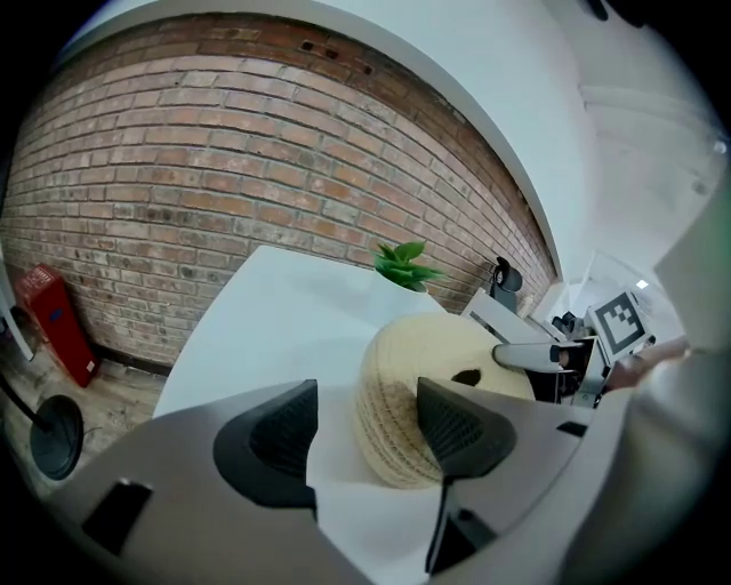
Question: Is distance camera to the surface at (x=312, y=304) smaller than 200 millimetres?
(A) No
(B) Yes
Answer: A

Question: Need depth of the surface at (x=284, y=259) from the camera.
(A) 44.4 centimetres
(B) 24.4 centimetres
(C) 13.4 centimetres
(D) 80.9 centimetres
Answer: A

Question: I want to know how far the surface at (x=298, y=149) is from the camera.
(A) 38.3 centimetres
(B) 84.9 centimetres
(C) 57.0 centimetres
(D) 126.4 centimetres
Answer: A

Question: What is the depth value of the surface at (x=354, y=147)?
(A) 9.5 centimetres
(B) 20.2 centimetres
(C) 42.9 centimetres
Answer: C

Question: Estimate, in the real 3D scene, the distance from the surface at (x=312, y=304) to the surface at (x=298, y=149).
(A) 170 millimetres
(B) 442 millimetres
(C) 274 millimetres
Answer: B

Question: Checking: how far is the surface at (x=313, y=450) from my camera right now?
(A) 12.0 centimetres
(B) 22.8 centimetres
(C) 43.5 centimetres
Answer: A

